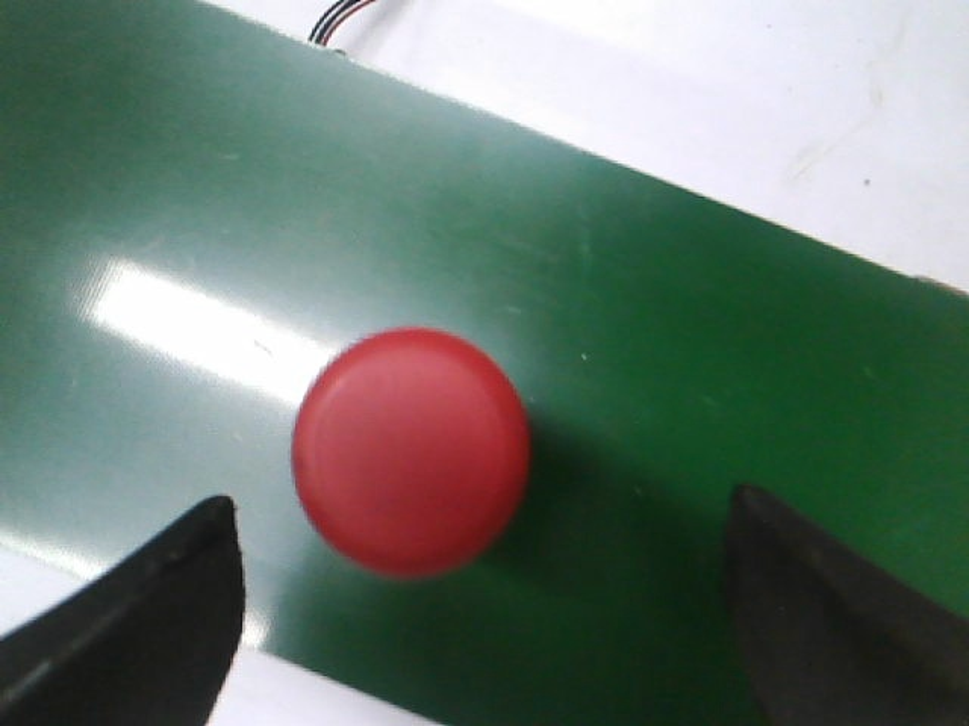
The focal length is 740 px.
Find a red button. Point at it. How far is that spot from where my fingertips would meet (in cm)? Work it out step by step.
Where the fingertips would meet: pixel (498, 549), depth ≈ 11.7 cm
Red button: pixel (412, 434), depth ≈ 12.2 cm
Forward = object depth − fingertip depth = 12.2 − 11.7 = 0.5 cm
Right of the fingertips ≈ -1.4 cm
Down from the fingertips ≈ -1.7 cm
Total distance = √(forward² + right² + down²) = √(0.5² + (-1.4)² + (-1.7)²) = 2.3 cm
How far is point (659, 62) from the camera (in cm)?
28.5
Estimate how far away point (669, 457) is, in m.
0.194
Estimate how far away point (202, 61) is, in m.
0.203
